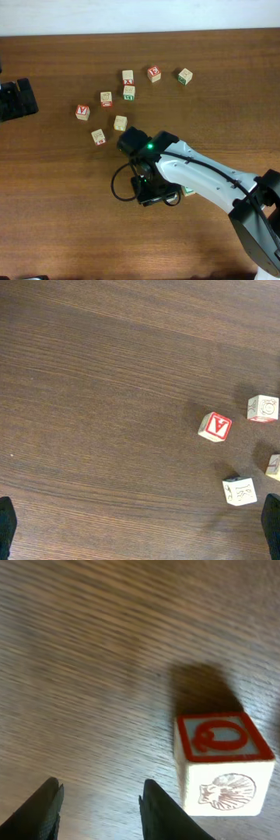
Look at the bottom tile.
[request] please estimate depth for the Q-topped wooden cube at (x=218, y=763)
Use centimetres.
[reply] 9.5
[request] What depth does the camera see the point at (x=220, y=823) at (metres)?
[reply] 0.160
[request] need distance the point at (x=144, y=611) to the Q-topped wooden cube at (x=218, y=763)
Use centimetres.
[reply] 6.1
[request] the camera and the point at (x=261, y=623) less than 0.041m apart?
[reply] no
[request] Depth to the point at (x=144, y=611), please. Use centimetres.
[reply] 9.3
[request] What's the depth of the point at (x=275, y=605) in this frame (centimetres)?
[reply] 9.4
